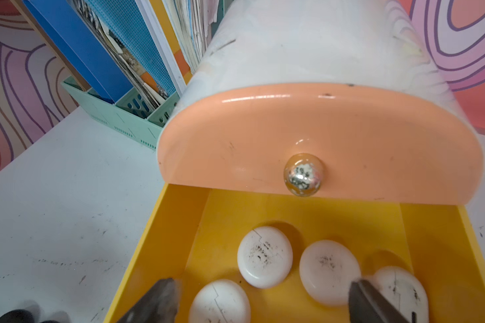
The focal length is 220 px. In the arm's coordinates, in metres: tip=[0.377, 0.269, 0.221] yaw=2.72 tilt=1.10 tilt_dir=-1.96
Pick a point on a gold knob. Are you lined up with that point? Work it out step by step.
Gold knob: pixel (303, 174)
Where the gripper would land if lowered vertically: (277, 318)
Gap right in the image ≈ 0.020 m
Gap up in the image ≈ 0.054 m
Image right, in the arm's axes = (cos(yaw), sin(yaw)) = (cos(2.72), sin(2.72)) = (-0.912, 0.409)
Image up, in the arm's axes = (-sin(yaw), cos(yaw)) = (-0.409, -0.912)
Move = gap right × image right + gap up × image up = 0.020 × (-0.912, 0.409) + 0.054 × (-0.409, -0.912) = (-0.040, -0.041) m
Target = tip + move = (0.377, 0.269) + (-0.040, -0.041) = (0.337, 0.228) m
Distance to move = √((-0.040)² + (-0.041)²) = 0.057 m
Lined up (within 0.02 m)? 0.057 ≥ 0.02, so no
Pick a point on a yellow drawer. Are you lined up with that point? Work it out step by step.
Yellow drawer: pixel (442, 243)
Where the gripper would land if lowered vertically: (277, 318)
Gap right in the image ≈ 0.121 m
Gap up in the image ≈ 0.038 m
Image right, in the arm's axes = (cos(yaw), sin(yaw)) = (cos(2.72), sin(2.72)) = (-0.912, 0.409)
Image up, in the arm's axes = (-sin(yaw), cos(yaw)) = (-0.409, -0.912)
Move = gap right × image right + gap up × image up = 0.121 × (-0.912, 0.409) + 0.038 × (-0.409, -0.912) = (-0.126, 0.015) m
Target = tip + move = (0.377, 0.269) + (-0.126, 0.015) = (0.251, 0.284) m
Distance to move = √((-0.126)² + 0.015²) = 0.127 m
Lined up (within 0.02 m)? 0.127 ≥ 0.02, so no
